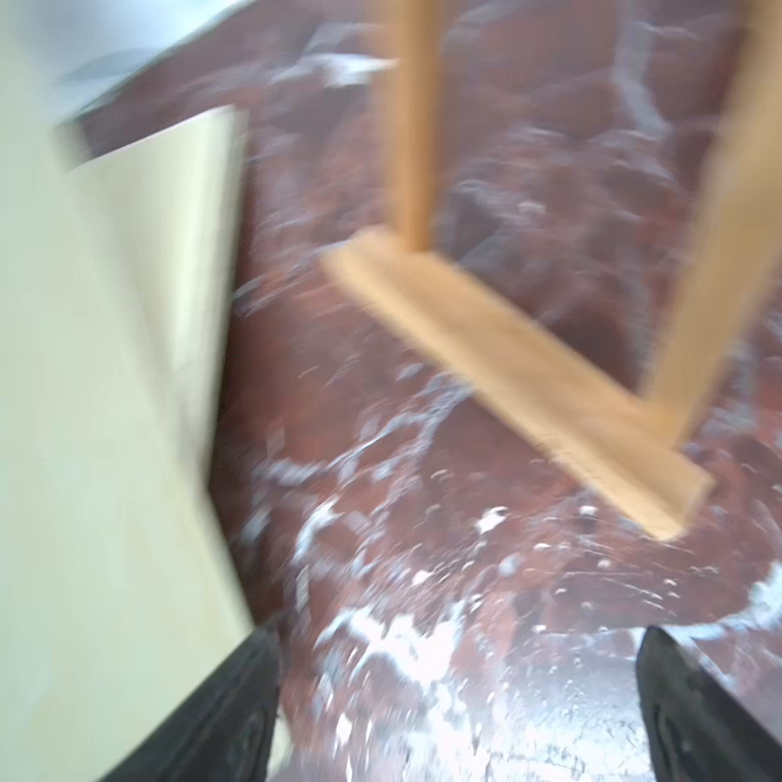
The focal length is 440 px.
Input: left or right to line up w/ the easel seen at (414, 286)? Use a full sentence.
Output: With the gripper as reference, the easel seen at (414, 286) sits to the left.
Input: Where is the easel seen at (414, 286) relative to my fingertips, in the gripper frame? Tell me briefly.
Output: Go 0.021 m left, 0.037 m up and 0.147 m forward.
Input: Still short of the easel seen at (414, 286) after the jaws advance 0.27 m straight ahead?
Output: no
